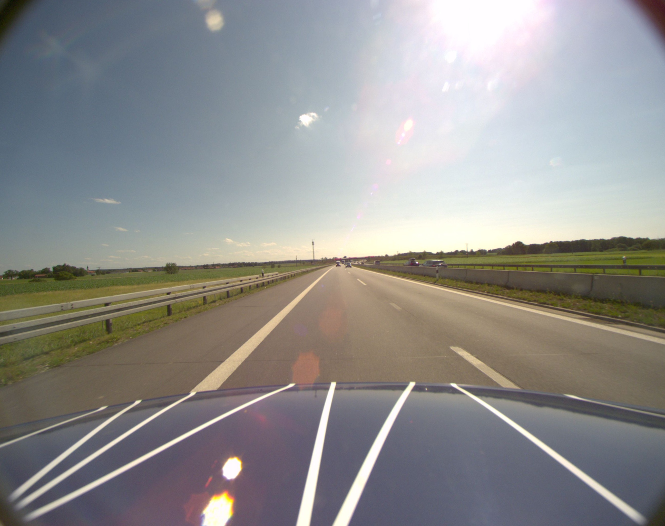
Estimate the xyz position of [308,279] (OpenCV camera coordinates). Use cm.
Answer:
(-258, 143, 2358)

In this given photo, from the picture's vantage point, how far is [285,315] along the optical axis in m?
7.73

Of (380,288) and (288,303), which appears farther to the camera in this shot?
(380,288)

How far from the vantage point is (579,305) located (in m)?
7.20

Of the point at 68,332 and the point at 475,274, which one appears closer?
the point at 68,332

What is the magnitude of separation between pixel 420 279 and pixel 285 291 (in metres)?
10.9

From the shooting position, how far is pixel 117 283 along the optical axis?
74841 mm

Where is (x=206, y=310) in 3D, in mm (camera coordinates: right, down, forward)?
(-4698, 1670, 8611)

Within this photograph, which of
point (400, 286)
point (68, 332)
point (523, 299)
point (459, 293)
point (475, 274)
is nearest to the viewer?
point (68, 332)

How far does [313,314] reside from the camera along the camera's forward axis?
25.4ft

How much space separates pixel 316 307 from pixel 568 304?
328 inches

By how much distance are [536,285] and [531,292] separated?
32 centimetres

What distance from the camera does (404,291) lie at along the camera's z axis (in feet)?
41.4

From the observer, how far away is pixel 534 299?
334 inches

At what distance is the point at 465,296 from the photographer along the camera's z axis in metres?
10.4

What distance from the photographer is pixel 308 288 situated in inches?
615

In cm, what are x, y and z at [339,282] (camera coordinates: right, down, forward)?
(43, 140, 1964)

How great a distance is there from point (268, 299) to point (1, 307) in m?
50.7

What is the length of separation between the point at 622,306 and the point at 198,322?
12007 millimetres

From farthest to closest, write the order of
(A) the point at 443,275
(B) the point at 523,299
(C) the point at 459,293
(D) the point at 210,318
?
1. (A) the point at 443,275
2. (C) the point at 459,293
3. (B) the point at 523,299
4. (D) the point at 210,318

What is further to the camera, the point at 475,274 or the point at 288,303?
the point at 475,274

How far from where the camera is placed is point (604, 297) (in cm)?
695

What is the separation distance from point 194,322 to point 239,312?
155 cm
